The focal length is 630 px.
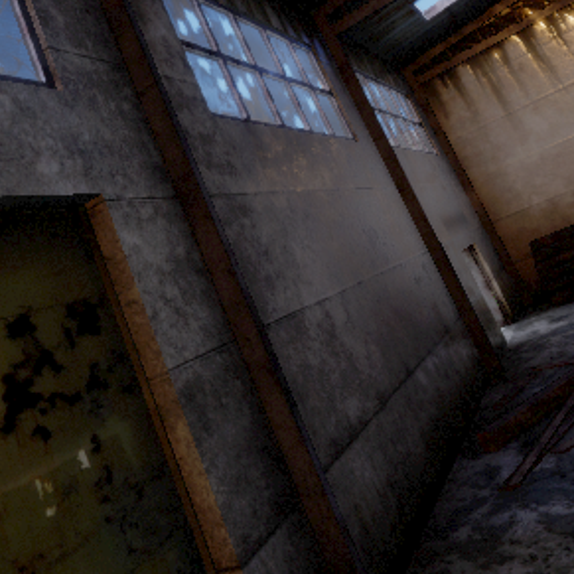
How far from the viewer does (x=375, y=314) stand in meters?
8.80

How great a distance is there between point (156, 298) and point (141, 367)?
1.70 ft

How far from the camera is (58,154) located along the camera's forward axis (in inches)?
169

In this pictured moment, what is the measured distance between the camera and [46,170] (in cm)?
412

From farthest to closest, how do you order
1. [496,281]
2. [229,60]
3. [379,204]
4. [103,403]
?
[496,281]
[379,204]
[229,60]
[103,403]

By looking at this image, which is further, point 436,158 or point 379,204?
point 436,158

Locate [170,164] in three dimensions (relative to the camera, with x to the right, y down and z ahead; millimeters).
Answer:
(-1051, -1111, 5515)

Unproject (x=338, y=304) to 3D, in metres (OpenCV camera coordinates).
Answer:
(0.55, 0.15, 7.82)

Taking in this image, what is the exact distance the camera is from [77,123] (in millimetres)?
4610

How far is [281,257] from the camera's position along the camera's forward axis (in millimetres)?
6940

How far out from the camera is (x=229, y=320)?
5519mm

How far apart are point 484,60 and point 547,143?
302 centimetres

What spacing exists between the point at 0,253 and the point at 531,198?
18.2 metres

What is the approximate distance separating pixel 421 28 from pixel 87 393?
53.1 feet

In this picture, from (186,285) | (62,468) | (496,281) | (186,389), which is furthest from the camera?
(496,281)

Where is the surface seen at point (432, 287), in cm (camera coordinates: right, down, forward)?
(248, -12, 1196)

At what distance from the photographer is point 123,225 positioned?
15.4 ft

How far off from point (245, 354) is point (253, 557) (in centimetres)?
148

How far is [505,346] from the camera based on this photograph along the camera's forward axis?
15189 millimetres

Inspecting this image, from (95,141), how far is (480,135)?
17.1 meters

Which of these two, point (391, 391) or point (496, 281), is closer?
point (391, 391)

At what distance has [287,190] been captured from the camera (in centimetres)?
783

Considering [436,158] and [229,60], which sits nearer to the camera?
[229,60]
